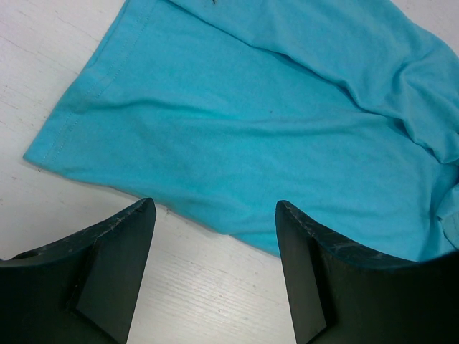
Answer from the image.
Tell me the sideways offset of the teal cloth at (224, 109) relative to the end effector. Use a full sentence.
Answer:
Measured sideways from the fingers, the position of the teal cloth is 0.4cm right.
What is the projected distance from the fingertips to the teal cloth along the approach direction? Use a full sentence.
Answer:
Counting only the direction the gripper points, the teal cloth is ahead of the jaw tips by 11.6cm.
